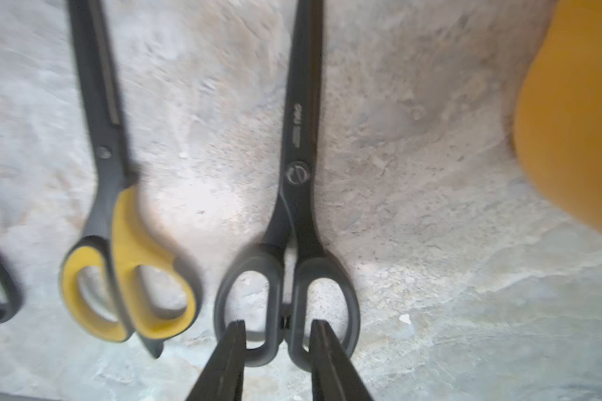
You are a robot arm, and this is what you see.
Question: How far off is the black scissors @ (300, 176) from whoever took this picture?
Answer: 4.3 inches.

Question: Sideways and up-down adjustment to point the claw at the black scissors @ (300, 176)?
Answer: 0.3 inches right, 1.6 inches up.

